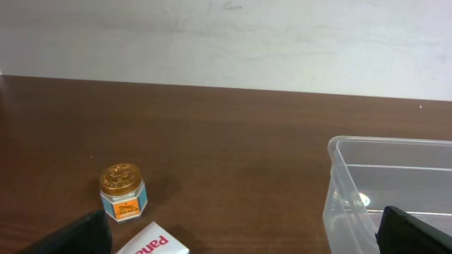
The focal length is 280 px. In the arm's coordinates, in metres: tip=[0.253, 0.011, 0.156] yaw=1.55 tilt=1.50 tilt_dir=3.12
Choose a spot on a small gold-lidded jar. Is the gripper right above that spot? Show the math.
Small gold-lidded jar: at (124, 193)
Going straight down, the gripper lands: below the image
Offset right in the image ~ -0.113 m
Offset up in the image ~ 0.135 m
Image right, in the arm's axes = (cos(yaw), sin(yaw)) = (cos(1.55), sin(1.55)) = (0.021, 1.000)
Image up, in the arm's axes = (-sin(yaw), cos(yaw)) = (-1.000, 0.021)
Move = offset right * image right + offset up * image up = -0.113 * (0.021, 1.000) + 0.135 * (-1.000, 0.021) = (-0.137, -0.110) m
New position = tip + move = (0.253, 0.011) + (-0.137, -0.110) = (0.116, -0.099) m
Distance to move = sqrt((-0.137)**2 + (-0.110)**2) = 0.176 m
Lined up (within 0.02 m)? 0.176 >= 0.02, so no
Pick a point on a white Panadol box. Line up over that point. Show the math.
White Panadol box: at (148, 252)
Going straight down, the gripper lands: below the image
Offset right in the image ~ -0.074 m
Offset up in the image ~ 0.079 m
Image right, in the arm's axes = (cos(yaw), sin(yaw)) = (cos(1.55), sin(1.55)) = (0.021, 1.000)
Image up, in the arm's axes = (-sin(yaw), cos(yaw)) = (-1.000, 0.021)
Move = offset right * image right + offset up * image up = -0.074 * (0.021, 1.000) + 0.079 * (-1.000, 0.021) = (-0.081, -0.072) m
New position = tip + move = (0.253, 0.011) + (-0.081, -0.072) = (0.172, -0.061) m
Distance to move = sqrt((-0.081)**2 + (-0.072)**2) = 0.108 m
Lined up before moving (within 0.02 m)? 0.108 >= 0.02, so no
